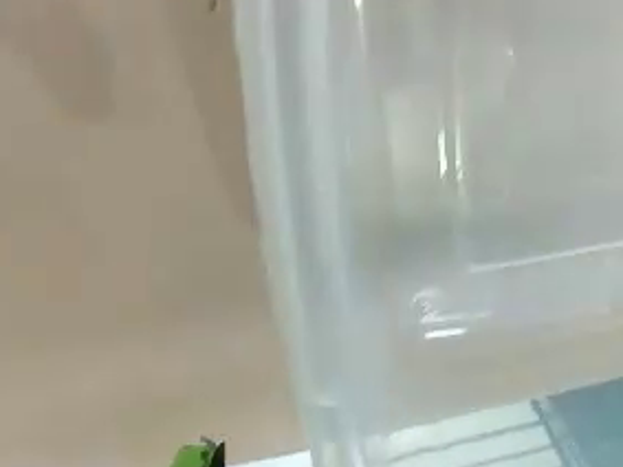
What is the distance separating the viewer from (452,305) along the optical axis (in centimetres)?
23.4

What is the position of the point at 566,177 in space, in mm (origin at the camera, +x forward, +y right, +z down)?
(213, 70, -16)

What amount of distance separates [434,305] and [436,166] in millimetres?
48

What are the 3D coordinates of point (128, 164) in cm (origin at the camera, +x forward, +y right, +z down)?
(19.3, -4.5, -1.7)

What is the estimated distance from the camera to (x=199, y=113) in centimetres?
18.8

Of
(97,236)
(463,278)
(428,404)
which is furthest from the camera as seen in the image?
(428,404)

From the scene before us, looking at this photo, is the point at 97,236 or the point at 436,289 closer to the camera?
the point at 97,236

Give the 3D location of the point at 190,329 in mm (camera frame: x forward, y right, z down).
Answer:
(227, -35, 27)

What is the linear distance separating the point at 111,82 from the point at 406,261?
95 millimetres

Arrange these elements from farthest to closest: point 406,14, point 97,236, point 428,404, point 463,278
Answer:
point 428,404, point 463,278, point 97,236, point 406,14

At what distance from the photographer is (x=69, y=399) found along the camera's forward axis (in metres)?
0.236

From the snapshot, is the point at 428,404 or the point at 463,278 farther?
the point at 428,404

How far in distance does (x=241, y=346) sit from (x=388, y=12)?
10.8 centimetres

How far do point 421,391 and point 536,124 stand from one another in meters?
0.099

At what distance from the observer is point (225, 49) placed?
18.0cm

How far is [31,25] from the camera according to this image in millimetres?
168

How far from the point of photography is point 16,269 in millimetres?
206

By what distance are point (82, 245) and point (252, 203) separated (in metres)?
0.046

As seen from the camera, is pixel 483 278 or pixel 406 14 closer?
pixel 406 14

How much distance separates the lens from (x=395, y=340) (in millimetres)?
238

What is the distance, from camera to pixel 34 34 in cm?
17.0

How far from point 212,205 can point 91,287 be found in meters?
0.042

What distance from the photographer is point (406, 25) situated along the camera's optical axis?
0.180 metres
